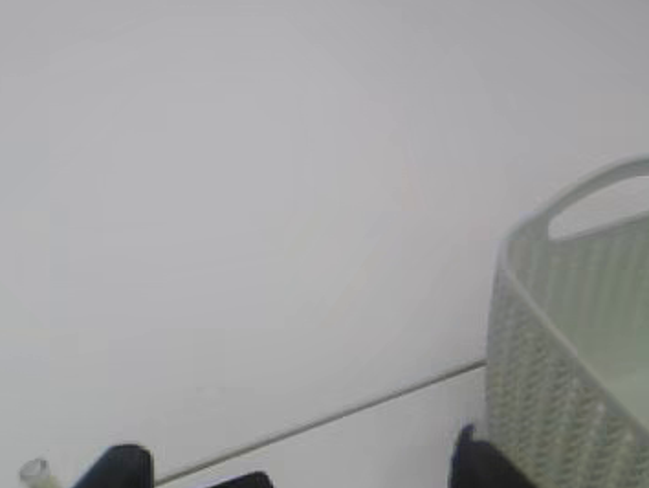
<question>what is distance between the surface at (x=561, y=457) and the surface at (x=323, y=151)</question>
<answer>About 273 mm.</answer>
<question>Report the depth value at the surface at (x=362, y=239).</question>
<answer>About 451 mm.</answer>
<question>Compute the depth of the surface at (x=57, y=468) in camera coordinates.</question>
<answer>About 324 mm.</answer>
<question>Can you tell how far the surface at (x=323, y=151) is from the camera?</question>
<answer>About 515 mm.</answer>
